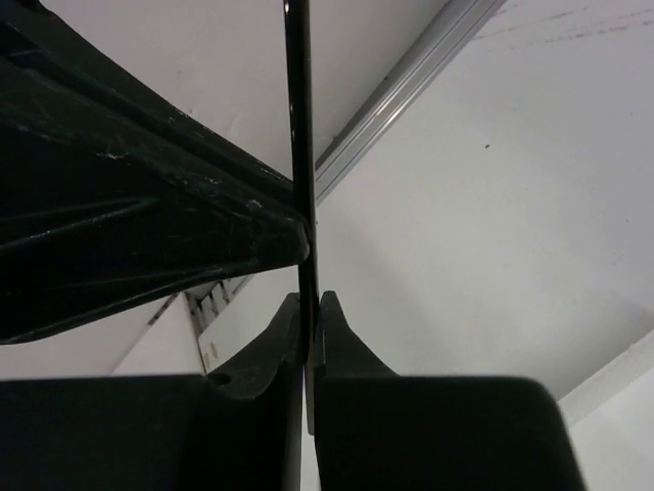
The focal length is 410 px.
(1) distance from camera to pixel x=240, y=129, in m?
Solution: 0.585
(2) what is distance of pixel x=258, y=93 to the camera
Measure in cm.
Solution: 56.4
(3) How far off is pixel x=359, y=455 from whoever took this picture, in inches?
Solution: 1.2
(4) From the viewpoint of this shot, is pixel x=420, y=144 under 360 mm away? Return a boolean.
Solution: false
